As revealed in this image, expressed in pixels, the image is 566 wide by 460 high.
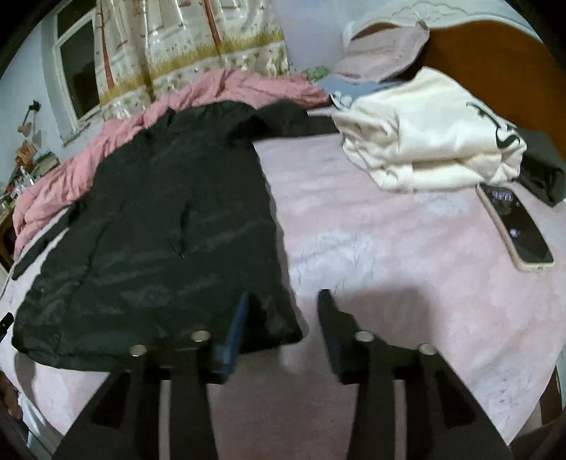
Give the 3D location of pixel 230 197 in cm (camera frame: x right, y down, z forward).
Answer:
(-6.4, -5.1, 25.9)

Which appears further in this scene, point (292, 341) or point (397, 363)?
point (292, 341)

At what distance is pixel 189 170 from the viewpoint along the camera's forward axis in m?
0.37

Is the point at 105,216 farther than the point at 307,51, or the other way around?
the point at 307,51

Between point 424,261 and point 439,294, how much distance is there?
3.2cm

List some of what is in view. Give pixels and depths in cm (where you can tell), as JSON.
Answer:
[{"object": "folded cream garment", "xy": [435, 138], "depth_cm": 17.9}, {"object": "jacket", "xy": [159, 219], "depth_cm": 25.7}, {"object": "phone", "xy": [515, 226]}, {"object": "cover", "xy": [389, 248], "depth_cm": 16.8}]

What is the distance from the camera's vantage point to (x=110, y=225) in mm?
281

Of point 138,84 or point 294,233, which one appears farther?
point 138,84

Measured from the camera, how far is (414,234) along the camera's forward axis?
0.564ft

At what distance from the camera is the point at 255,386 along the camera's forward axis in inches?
4.35

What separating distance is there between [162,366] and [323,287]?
0.402 feet

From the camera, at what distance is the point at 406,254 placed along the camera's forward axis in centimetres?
15.8

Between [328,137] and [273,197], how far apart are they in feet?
0.75

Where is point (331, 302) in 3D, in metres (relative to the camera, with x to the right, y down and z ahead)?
(0.025, 0.032, 0.103)

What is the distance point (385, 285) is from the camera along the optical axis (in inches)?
5.66

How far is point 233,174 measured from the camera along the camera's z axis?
1.021ft

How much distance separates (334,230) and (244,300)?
122mm

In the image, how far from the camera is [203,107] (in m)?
0.53
